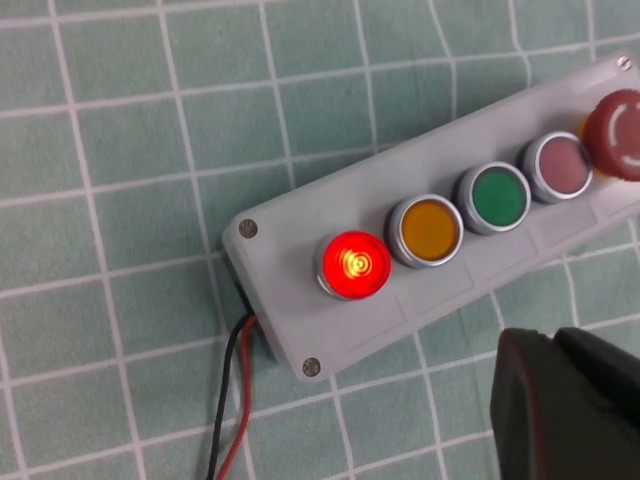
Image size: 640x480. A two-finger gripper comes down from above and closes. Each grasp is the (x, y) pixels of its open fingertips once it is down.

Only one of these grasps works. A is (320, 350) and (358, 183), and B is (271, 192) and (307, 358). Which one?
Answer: A

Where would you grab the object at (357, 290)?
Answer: [[338, 205], [356, 327]]

